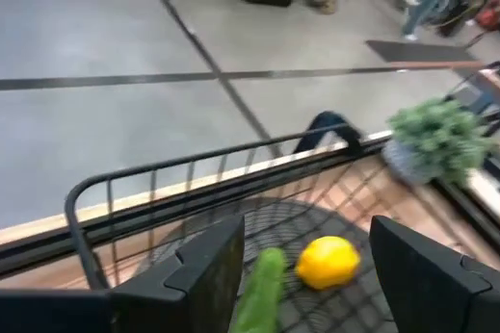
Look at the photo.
Measured against the claw, the cucumber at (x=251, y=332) lies left.
Along where the gripper points, the separation between its tips and the cucumber is 9.5 centimeters.
